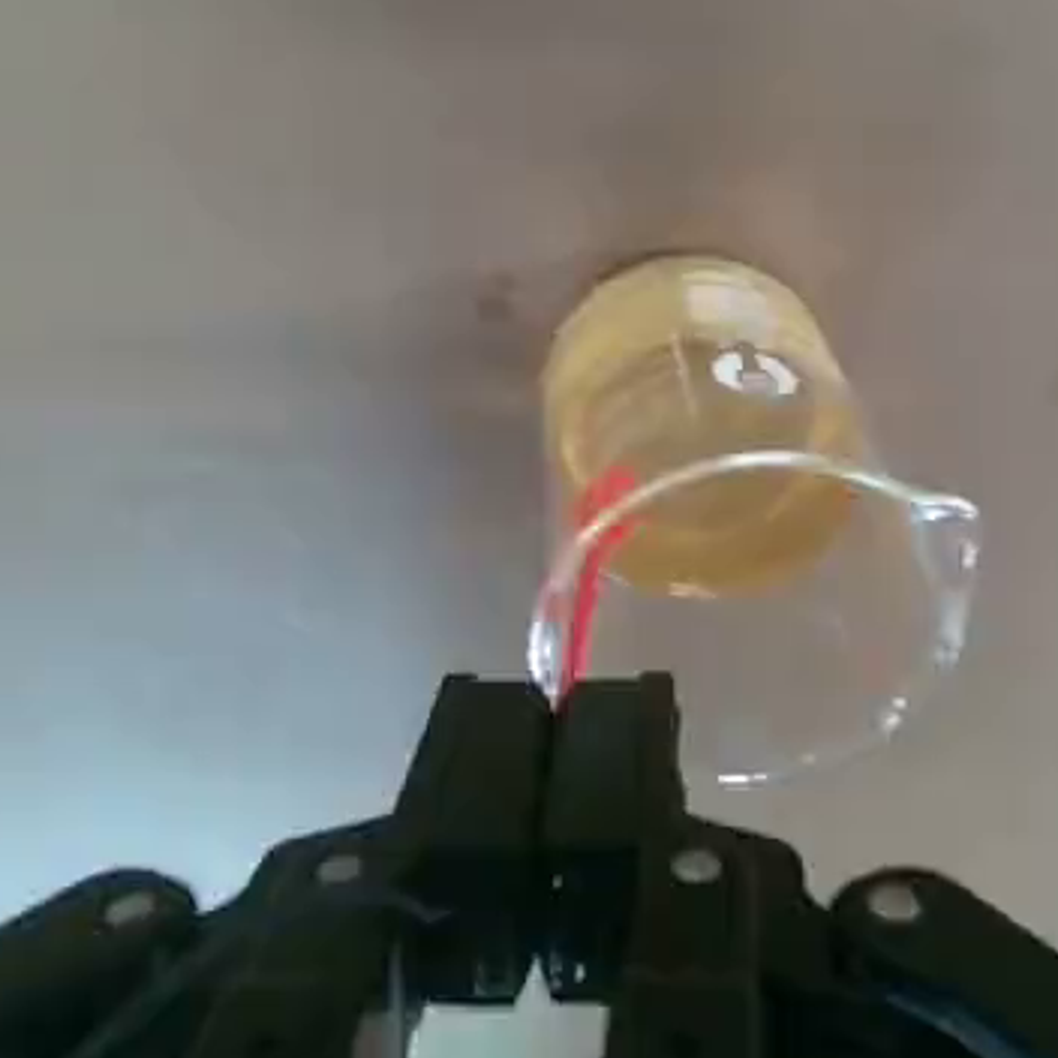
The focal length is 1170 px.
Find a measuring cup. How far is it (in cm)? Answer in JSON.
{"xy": [725, 542], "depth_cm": 26.9}
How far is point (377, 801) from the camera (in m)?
0.35
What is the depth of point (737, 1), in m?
0.25
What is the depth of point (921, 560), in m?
0.22
